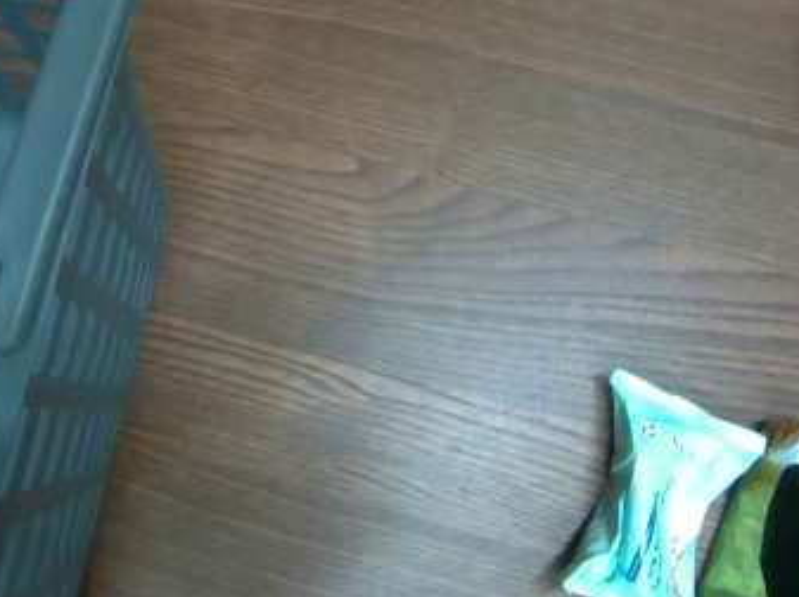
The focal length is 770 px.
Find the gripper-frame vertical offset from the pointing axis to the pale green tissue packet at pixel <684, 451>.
Down by 20.7 cm.
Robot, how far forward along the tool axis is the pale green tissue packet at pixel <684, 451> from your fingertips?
24.4 cm.
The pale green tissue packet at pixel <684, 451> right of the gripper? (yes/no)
Yes.
